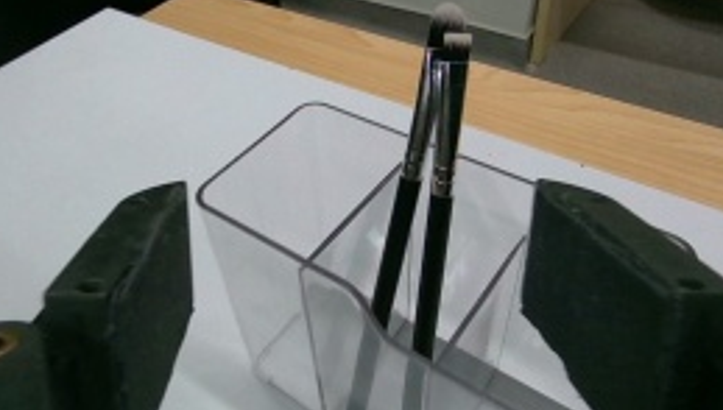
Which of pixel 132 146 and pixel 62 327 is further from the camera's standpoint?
pixel 132 146

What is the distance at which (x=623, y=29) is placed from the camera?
162.6 cm

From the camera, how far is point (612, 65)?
1.506 metres

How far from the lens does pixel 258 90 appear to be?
0.401 metres

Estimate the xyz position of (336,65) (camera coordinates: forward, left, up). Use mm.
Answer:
(454, 20, 105)

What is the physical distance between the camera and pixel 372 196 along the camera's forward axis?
0.616ft

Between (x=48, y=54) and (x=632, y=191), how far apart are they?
0.417m

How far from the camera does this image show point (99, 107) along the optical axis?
0.394m

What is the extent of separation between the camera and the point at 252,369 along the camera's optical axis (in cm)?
25.3

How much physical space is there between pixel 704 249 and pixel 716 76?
1371 millimetres

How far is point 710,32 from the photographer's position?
159.6 centimetres

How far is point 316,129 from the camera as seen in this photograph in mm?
216

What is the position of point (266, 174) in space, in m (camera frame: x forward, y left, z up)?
(0.205, 0.033, 0.011)

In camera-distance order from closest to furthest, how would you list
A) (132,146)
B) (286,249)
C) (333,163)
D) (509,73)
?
(286,249), (333,163), (132,146), (509,73)

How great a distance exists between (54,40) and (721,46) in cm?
158.0

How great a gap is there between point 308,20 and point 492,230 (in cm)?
35.9

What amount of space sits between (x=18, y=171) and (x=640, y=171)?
36.7 centimetres

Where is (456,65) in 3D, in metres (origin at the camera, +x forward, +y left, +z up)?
(0.177, -0.027, 0.040)

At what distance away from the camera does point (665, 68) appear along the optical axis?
1.488 m

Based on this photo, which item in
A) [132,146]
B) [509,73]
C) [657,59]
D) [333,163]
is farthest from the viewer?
[657,59]

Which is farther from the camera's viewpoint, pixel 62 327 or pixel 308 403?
pixel 308 403

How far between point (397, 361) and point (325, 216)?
0.277 feet
